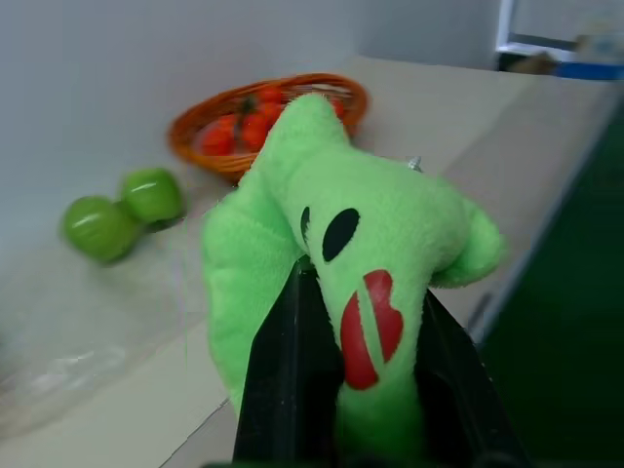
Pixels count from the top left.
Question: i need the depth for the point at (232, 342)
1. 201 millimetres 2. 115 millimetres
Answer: 2.

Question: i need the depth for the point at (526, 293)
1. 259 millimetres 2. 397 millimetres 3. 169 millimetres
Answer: 1.

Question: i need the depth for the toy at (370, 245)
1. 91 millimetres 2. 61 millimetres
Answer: 2.

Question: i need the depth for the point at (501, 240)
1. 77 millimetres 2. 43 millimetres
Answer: 1.

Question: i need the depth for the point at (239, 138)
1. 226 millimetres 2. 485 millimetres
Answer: 2.

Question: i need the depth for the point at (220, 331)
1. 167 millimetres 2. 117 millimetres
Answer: 2.

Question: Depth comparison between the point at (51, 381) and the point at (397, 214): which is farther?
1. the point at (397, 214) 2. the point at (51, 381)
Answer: 2.

